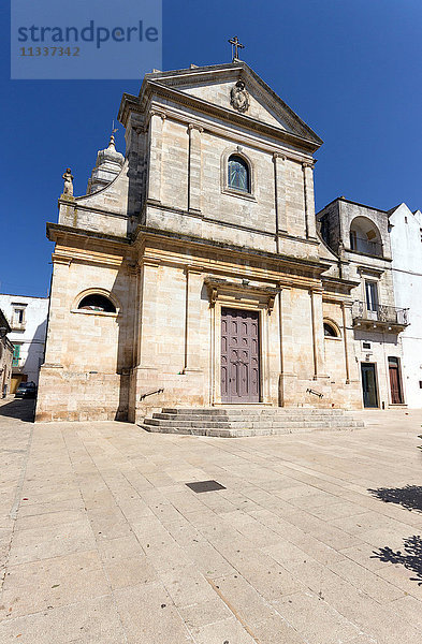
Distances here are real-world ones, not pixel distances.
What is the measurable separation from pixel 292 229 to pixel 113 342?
10.1m

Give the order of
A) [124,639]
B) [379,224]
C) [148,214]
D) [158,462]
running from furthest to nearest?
[379,224] > [148,214] > [158,462] > [124,639]

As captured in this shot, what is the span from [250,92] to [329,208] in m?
10.1

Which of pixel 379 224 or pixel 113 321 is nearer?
pixel 113 321

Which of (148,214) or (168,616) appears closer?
(168,616)

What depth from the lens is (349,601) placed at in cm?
240

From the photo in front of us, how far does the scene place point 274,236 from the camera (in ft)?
54.5

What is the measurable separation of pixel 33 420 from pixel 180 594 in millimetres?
12548

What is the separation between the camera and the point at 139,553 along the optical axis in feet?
10.0

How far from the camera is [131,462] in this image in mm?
6355

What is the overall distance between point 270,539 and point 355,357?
1955 centimetres

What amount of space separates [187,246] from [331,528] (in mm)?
11797

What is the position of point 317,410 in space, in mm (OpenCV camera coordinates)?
(4010, 3342, 13227)

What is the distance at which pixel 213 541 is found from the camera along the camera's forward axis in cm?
329

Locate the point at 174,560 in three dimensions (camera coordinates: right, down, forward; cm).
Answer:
(-31, 200, 294)

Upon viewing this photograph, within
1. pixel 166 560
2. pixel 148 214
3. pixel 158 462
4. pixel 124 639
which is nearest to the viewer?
pixel 124 639

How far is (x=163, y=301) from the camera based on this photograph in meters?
13.5

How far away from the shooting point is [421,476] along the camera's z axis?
18.4ft

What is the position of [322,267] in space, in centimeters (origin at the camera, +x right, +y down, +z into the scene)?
(535, -260, 1681)

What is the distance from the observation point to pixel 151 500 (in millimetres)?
4324

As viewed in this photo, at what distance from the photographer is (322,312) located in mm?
18016

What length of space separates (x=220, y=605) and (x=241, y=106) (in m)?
19.3

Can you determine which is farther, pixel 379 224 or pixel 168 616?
pixel 379 224
